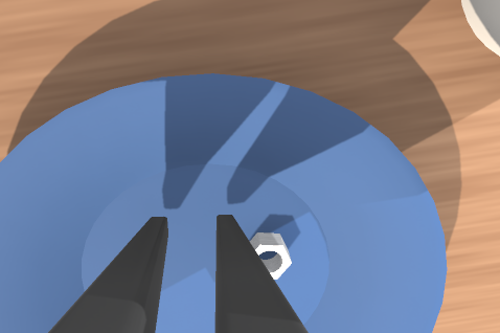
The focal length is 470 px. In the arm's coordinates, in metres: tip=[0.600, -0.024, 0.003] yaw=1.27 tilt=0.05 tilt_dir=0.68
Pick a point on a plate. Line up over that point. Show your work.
Plate: pixel (190, 176)
Going straight down, the gripper lands at: (192, 214)
Offset right in the image ≈ 0.000 m
Offset up in the image ≈ 0.014 m
Image right, in the arm's axes = (cos(yaw), sin(yaw)) = (cos(1.27), sin(1.27)) = (0.296, 0.955)
Image up, in the arm's axes = (-sin(yaw), cos(yaw)) = (-0.955, 0.296)
Move = offset right × image right + offset up × image up = 0.000 × (0.296, 0.955) + 0.014 × (-0.955, 0.296) = (-0.013, 0.004) m
Target = tip + move = (0.600, -0.024) + (-0.013, 0.004) = (0.587, -0.020) m
Length of the move = √((-0.013)² + 0.004²) = 0.014 m
Already lined up (within 0.02 m)? 0.014 < 0.02, so yes
